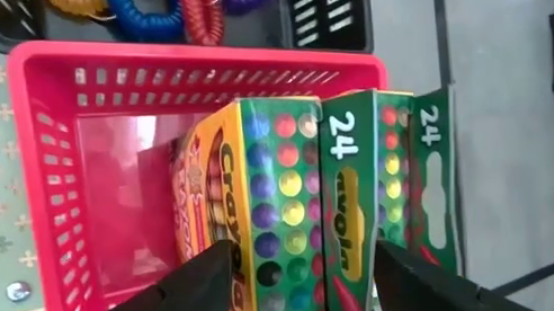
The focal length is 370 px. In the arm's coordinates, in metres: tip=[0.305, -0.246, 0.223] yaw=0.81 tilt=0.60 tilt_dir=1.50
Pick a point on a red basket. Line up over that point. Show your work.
Red basket: at (55, 157)
Spot straight below the gripper: (305, 254)
Error right in the picture ≈ -0.067 m
Error up in the picture ≈ 0.031 m
Picture right, in the arm's axes = (cos(yaw), sin(yaw)) = (cos(0.81), sin(0.81)) = (0.689, 0.724)
Picture up, in the arm's axes = (-sin(yaw), cos(yaw)) = (-0.724, 0.689)
Move = error right * picture right + error up * picture up = -0.067 * (0.689, 0.724) + 0.031 * (-0.724, 0.689) = (-0.069, -0.027) m
Target = tip + move = (0.305, -0.246) + (-0.069, -0.027) = (0.236, -0.273) m
Distance to move = sqrt((-0.069)^2 + (-0.027)^2) = 0.074 m
Lined up to begin with (within 0.02 m)? 0.074 >= 0.02, so no
